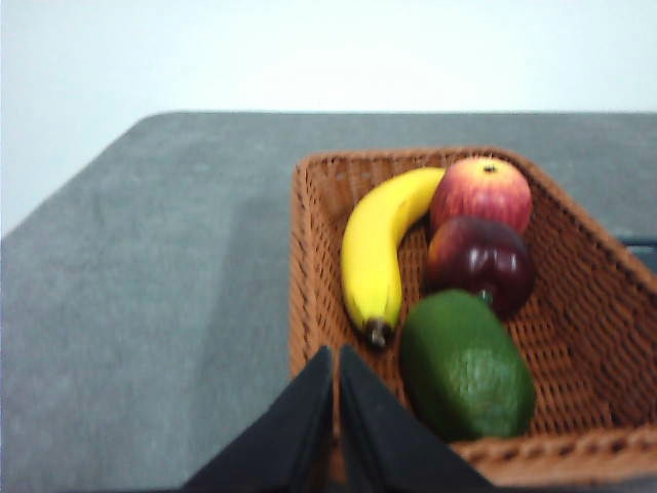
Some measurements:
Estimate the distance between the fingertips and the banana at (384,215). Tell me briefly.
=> About 8.4 inches straight-line.
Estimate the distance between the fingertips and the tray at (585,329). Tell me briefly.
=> About 8.1 inches straight-line.
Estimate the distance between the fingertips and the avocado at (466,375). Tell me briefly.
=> About 4.0 inches straight-line.
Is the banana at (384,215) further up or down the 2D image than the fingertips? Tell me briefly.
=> In the 2D image, the banana at (384,215) appears further up.
